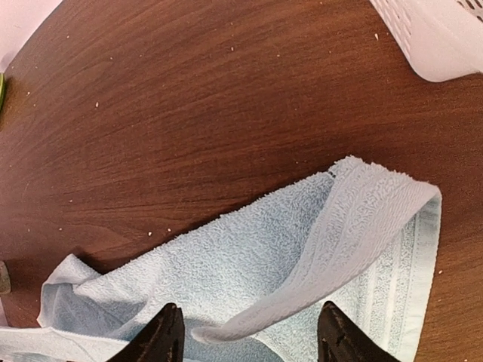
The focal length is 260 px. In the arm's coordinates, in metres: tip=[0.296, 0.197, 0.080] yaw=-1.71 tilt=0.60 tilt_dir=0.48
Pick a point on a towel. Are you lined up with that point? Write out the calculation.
Towel: at (346, 235)
Where the gripper would land if lowered vertically: (256, 308)
Error right in the picture ≈ 0.036 m
Error up in the picture ≈ 0.029 m
Picture right, in the arm's axes = (cos(yaw), sin(yaw)) = (cos(-1.71), sin(-1.71)) = (-0.139, -0.990)
Picture up, in the arm's axes = (-sin(yaw), cos(yaw)) = (0.990, -0.139)
Move = error right × picture right + error up × picture up = 0.036 × (-0.139, -0.990) + 0.029 × (0.990, -0.139) = (0.024, -0.040) m
New position = tip + move = (0.296, 0.197) + (0.024, -0.040) = (0.320, 0.157) m
Distance to move = √(0.024² + (-0.040)²) = 0.047 m
Lined up (within 0.02 m)? 0.047 ≥ 0.02, so no
